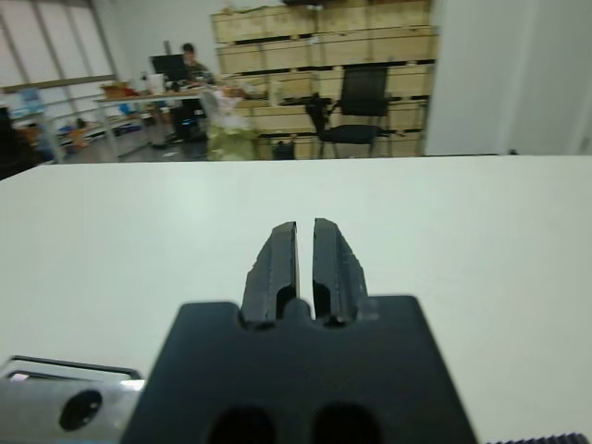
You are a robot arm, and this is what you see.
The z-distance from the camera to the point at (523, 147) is 2270 mm.
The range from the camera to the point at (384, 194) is 440 mm.
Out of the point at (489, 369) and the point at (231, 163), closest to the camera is the point at (489, 369).
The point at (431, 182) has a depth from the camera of 469 mm.
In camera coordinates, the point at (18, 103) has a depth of 3335 mm.
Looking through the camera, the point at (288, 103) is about 2772 mm away.
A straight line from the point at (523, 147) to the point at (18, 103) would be 5654 mm long.
